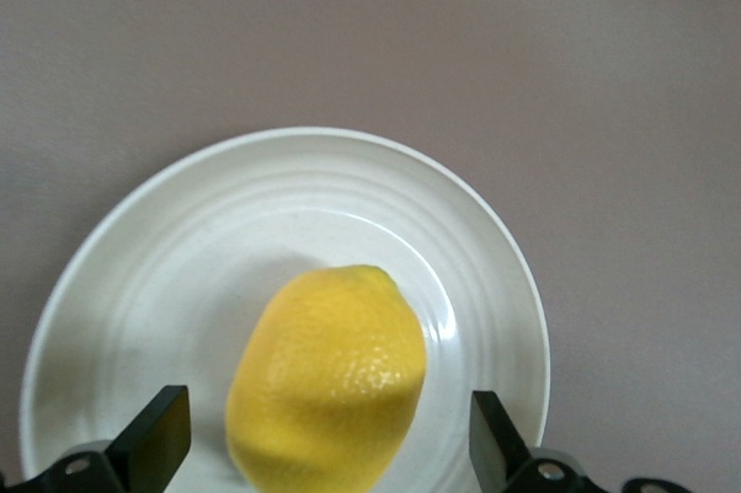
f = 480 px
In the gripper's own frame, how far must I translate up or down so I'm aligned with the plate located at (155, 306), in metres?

up: 0.034 metres

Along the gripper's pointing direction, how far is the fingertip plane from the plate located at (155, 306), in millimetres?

approx. 13 millimetres

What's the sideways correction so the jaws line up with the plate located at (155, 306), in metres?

left: 0.065 metres

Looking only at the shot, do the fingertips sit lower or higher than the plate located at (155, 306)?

lower

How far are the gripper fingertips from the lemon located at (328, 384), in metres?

approx. 0.033 metres

